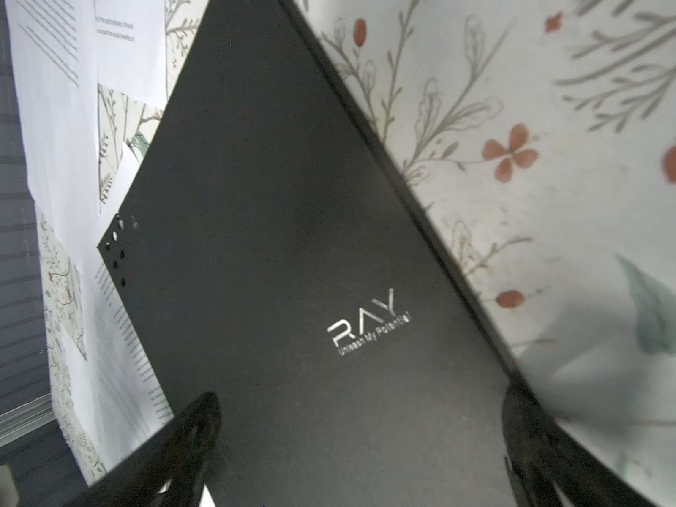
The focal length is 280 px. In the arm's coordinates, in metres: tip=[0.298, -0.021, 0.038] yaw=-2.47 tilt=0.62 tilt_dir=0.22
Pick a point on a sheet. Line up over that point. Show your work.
Sheet: at (130, 37)
Where the gripper would land: (393, 368)
Error right in the image: about -0.183 m
Error up in the image: about 0.152 m
Image right, in the arm's axes = (cos(yaw), sin(yaw)) = (cos(-2.47), sin(-2.47)) = (-0.783, -0.622)
Image up, in the arm's axes = (-sin(yaw), cos(yaw)) = (0.622, -0.783)
Move = error right * image right + error up * image up = -0.183 * (-0.783, -0.622) + 0.152 * (0.622, -0.783) = (0.238, -0.005) m
Goal = tip + move = (0.298, -0.021) + (0.238, -0.005) = (0.536, -0.026) m
Length of the move = sqrt(0.238^2 + (-0.005)^2) = 0.238 m
Lined up before moving (within 0.02 m)? 0.238 >= 0.02, so no
